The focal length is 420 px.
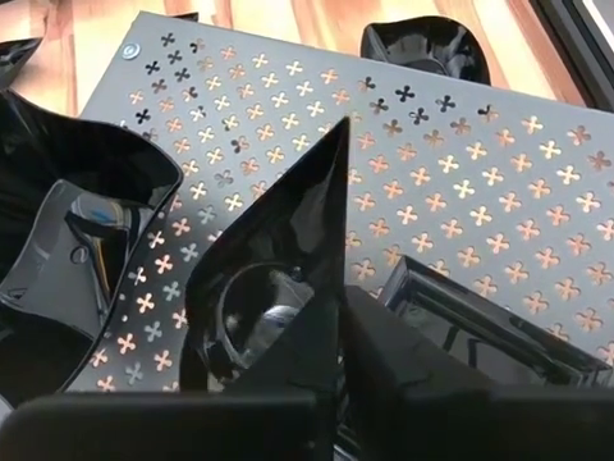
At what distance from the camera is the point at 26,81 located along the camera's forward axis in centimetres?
38.0

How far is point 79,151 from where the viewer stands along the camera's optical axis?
157 mm

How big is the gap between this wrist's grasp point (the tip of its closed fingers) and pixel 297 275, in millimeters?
21

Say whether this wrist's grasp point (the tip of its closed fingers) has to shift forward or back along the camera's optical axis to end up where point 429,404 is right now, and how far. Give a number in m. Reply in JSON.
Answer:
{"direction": "back", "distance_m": 0.055}

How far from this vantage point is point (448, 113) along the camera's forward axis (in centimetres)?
16.2

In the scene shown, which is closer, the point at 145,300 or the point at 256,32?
the point at 145,300

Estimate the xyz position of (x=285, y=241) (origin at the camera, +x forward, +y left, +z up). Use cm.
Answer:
(12.8, 0.7, -0.3)

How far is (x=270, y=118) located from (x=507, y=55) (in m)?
0.240

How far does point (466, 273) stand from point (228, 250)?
8.0cm

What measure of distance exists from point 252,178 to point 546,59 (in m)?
0.273

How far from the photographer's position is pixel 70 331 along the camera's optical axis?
0.497 ft

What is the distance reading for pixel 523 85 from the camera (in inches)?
12.19

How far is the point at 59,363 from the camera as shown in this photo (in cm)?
13.4

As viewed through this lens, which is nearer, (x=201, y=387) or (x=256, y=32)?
(x=201, y=387)

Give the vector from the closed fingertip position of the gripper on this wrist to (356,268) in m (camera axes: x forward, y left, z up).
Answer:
(0.038, -0.008, 0.006)

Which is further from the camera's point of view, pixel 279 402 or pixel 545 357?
pixel 545 357

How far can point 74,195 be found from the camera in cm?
16.7

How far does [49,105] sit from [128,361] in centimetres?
31.8

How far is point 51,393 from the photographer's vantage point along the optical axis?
123mm

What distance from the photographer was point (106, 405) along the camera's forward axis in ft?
0.111

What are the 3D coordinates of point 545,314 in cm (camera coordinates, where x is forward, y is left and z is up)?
(13.4, -7.6, -2.7)

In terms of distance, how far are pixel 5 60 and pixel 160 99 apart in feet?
0.993

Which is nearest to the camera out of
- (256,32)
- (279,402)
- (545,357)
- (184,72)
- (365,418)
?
(279,402)

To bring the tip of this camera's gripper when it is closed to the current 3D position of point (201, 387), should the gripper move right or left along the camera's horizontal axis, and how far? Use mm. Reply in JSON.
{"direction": "left", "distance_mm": 42}

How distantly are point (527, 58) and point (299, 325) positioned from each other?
1.070 feet

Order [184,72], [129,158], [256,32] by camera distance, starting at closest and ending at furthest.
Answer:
[129,158]
[184,72]
[256,32]

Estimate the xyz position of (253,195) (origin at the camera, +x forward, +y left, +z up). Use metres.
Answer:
(0.162, 0.021, 0.014)
